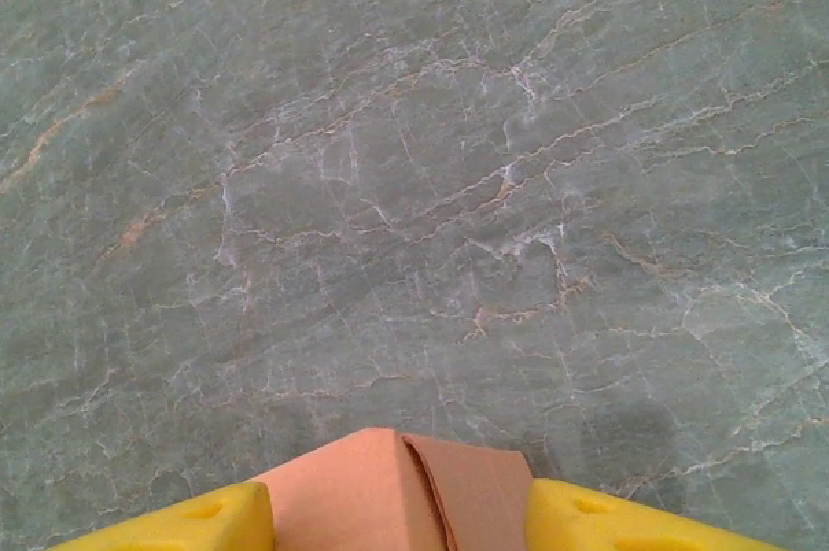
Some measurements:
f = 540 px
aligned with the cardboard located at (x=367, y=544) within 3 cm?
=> Yes.
